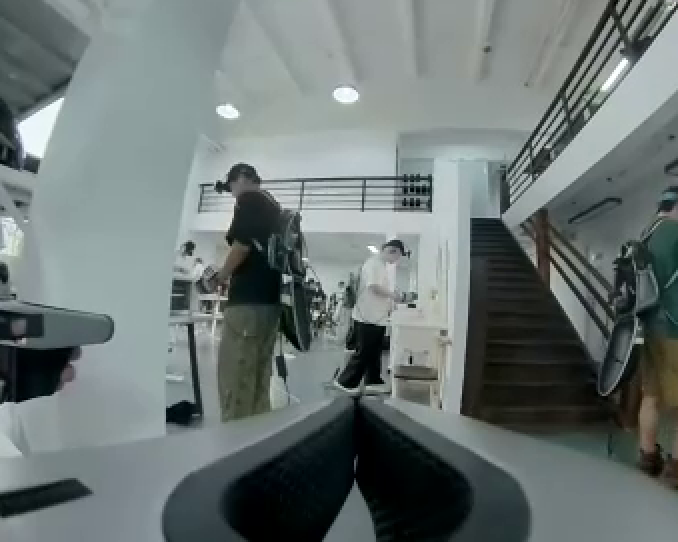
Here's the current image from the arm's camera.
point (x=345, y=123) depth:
652.0 centimeters
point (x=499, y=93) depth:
575.7 centimeters
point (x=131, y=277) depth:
53.1 centimeters
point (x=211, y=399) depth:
243.0 centimeters
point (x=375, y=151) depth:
641.8 centimeters
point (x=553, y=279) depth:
377.7 centimeters
